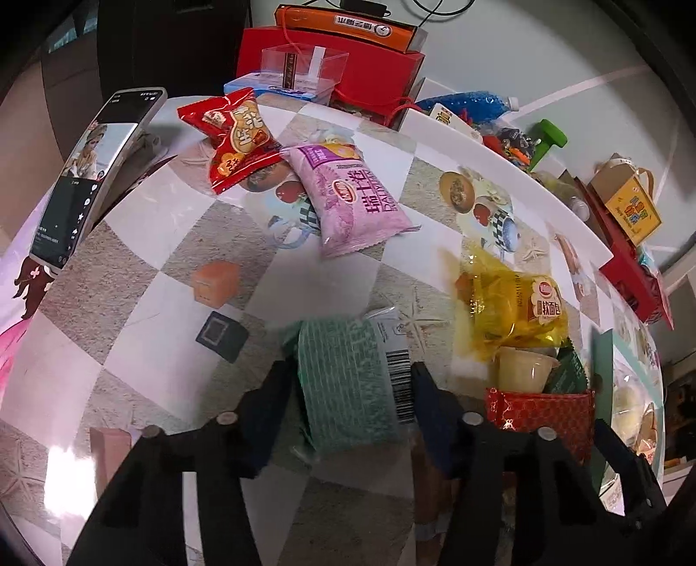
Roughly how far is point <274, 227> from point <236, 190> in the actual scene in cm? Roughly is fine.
5
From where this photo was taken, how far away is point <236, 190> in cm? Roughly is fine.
17
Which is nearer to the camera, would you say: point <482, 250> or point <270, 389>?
point <270, 389>
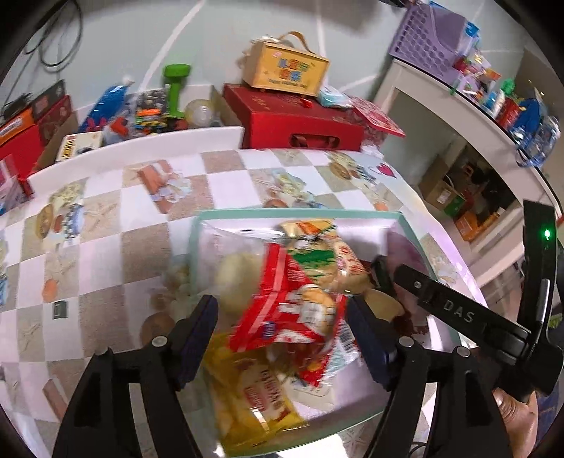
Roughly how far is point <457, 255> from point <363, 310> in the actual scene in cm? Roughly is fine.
40
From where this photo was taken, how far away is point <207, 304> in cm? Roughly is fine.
10
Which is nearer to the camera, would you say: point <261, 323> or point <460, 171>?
point <261, 323>
